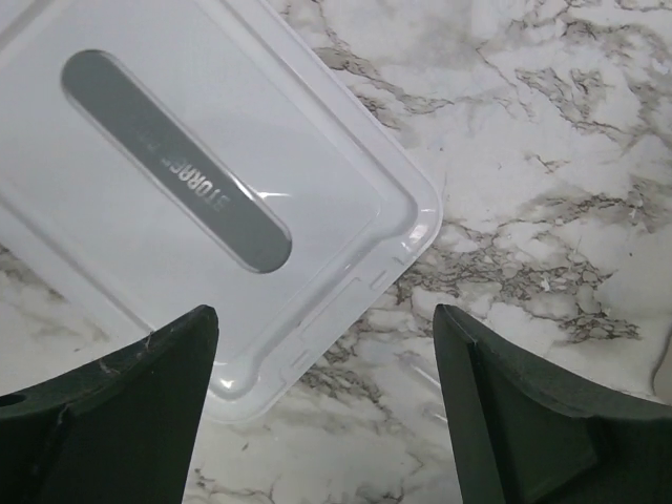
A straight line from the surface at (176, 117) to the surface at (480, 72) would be 20.2 cm long.
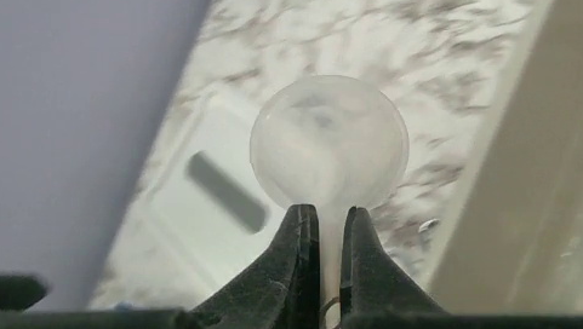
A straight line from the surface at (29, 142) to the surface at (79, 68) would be 11.6 cm long.
